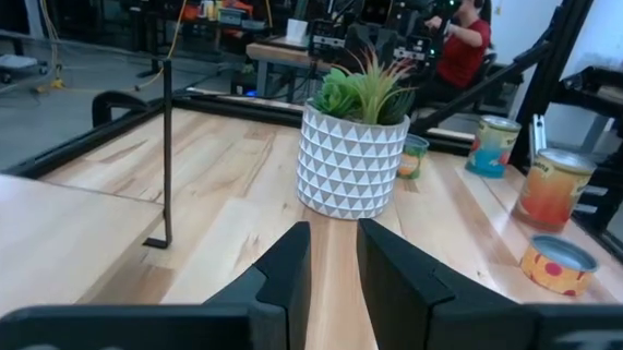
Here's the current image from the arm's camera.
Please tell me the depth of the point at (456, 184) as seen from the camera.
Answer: 60 cm or so.
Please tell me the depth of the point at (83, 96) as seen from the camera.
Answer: 304 cm or so.
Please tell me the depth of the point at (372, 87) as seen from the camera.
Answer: 39 cm or so.
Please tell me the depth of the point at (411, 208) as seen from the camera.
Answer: 50 cm or so.
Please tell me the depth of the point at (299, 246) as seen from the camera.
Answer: 8 cm or so.
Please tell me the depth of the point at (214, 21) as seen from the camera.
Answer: 310 cm or so.
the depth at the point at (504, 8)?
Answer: Its depth is about 345 cm.
